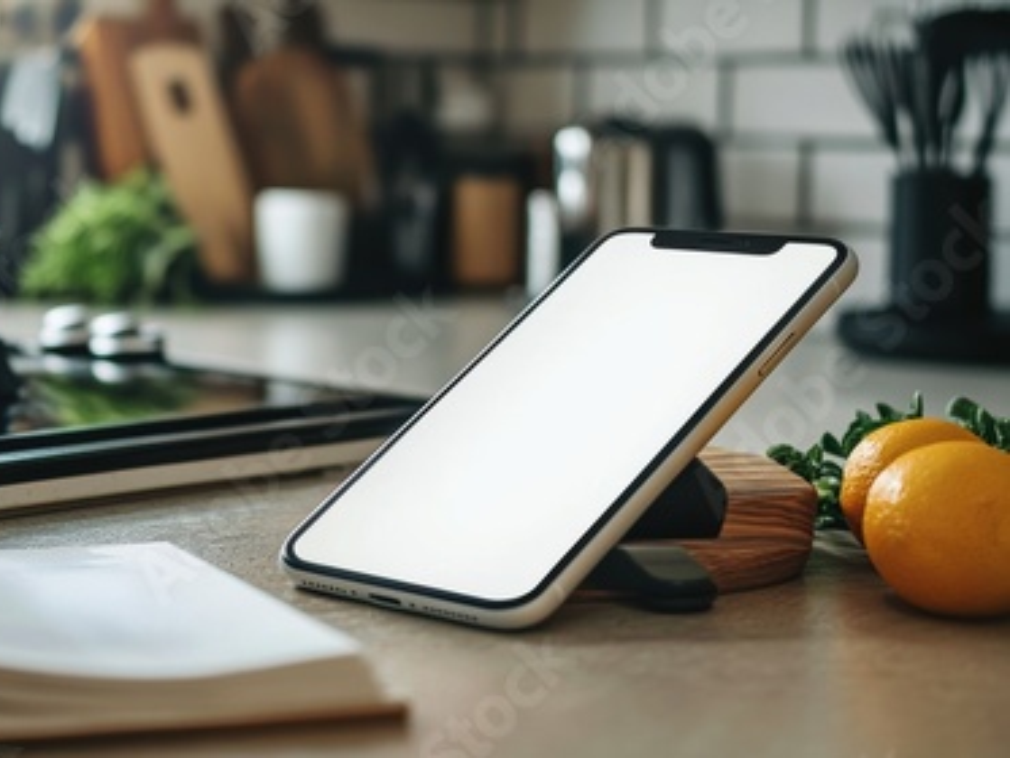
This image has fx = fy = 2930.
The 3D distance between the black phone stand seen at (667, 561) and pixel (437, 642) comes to 87 mm.
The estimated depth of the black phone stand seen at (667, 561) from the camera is 941 mm.
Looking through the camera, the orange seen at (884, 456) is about 996 mm away.
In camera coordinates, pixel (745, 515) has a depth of 967 mm.
